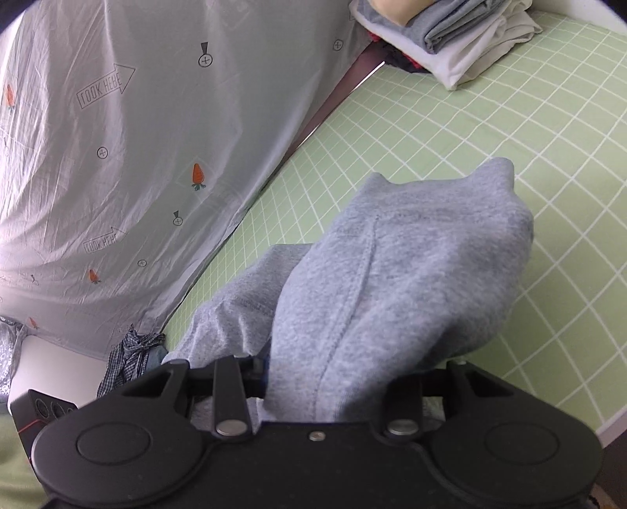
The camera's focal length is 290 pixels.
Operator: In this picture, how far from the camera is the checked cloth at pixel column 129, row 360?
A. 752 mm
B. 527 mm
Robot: A
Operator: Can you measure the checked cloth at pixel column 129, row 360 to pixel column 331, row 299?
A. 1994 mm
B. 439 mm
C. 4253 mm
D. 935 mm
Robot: D
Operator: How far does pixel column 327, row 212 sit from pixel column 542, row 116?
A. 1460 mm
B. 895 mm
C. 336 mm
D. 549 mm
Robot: C
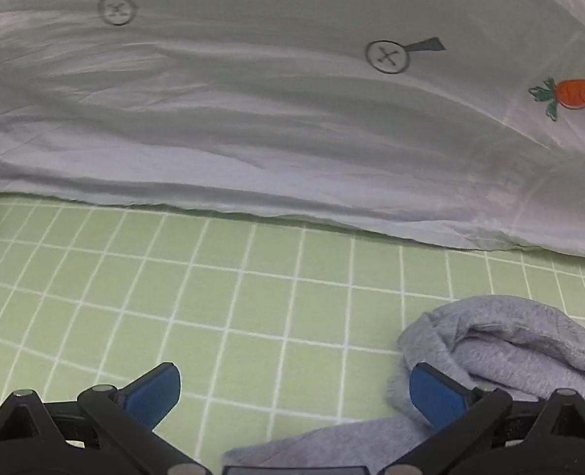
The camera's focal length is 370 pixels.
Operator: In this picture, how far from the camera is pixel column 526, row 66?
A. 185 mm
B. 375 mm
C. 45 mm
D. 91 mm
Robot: A
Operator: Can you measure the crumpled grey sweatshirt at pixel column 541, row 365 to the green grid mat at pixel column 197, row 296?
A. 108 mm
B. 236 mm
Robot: B
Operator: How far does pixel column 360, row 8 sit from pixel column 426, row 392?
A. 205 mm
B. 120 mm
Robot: A
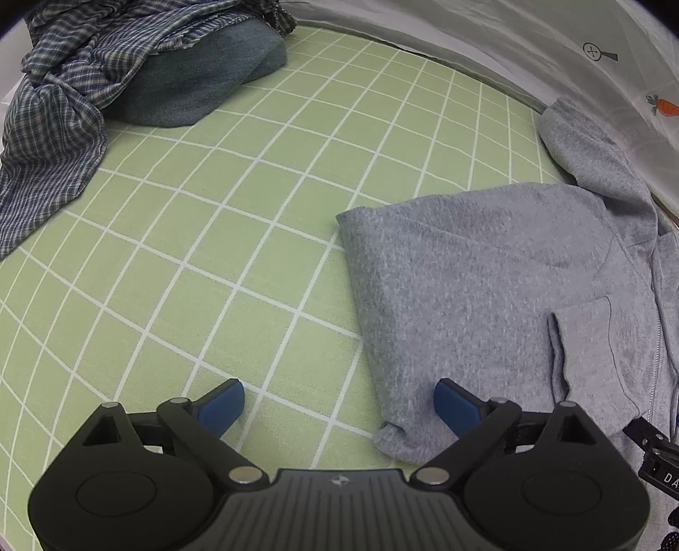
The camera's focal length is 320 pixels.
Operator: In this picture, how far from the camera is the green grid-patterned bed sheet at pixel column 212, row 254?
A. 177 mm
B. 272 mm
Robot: A
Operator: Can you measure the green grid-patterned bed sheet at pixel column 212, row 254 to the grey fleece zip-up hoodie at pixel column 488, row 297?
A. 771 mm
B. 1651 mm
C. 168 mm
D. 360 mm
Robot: C
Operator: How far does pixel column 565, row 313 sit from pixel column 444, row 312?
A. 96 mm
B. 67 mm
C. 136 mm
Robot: A
